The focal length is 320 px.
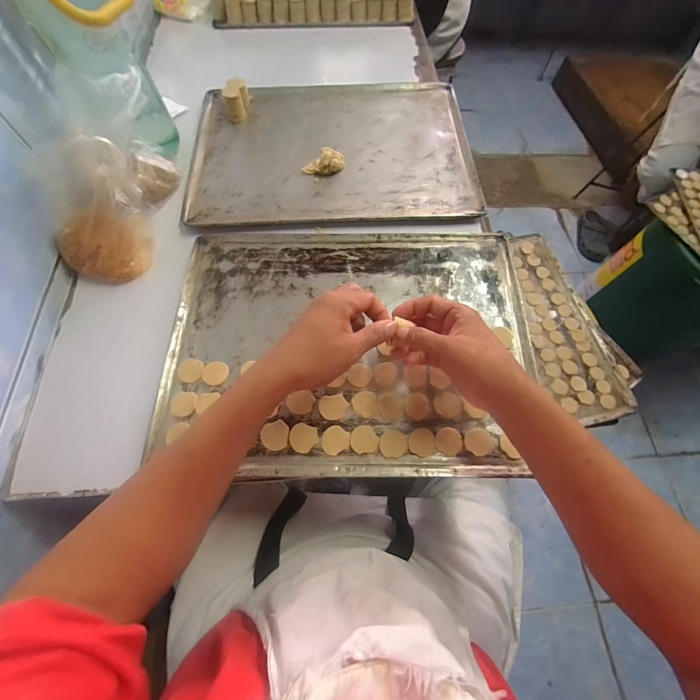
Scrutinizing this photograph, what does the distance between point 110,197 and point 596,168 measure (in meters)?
2.222

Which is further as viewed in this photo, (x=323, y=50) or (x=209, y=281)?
(x=323, y=50)

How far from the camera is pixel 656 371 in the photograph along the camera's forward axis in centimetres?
125.8

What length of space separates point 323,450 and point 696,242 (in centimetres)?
117.0

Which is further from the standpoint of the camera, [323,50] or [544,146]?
[544,146]

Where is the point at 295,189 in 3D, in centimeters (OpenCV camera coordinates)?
(-8.6, -25.6, 50.9)

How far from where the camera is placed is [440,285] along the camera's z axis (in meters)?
0.442

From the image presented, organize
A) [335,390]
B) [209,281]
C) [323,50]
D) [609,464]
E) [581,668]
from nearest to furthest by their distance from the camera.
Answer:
1. [609,464]
2. [335,390]
3. [209,281]
4. [323,50]
5. [581,668]

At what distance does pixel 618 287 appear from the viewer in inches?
52.82

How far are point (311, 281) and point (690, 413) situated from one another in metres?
1.616

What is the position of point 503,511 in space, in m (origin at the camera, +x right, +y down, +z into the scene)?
(0.279, 0.292, 0.580)

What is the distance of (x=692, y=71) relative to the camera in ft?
3.927

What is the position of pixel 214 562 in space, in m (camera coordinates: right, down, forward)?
(-0.178, 0.280, 0.422)

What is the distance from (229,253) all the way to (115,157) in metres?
0.170

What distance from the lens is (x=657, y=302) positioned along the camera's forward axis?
4.019 feet

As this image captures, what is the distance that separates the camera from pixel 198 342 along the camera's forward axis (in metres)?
0.410

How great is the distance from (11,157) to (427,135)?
0.588 m

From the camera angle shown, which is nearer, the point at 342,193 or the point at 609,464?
the point at 609,464

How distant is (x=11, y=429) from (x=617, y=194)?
2.472 metres

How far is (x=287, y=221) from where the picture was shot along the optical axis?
47.6 centimetres

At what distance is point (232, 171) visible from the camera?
1.695 ft

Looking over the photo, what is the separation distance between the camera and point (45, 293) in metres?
0.417

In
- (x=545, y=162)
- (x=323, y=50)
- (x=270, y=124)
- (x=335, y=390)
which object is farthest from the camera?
(x=545, y=162)
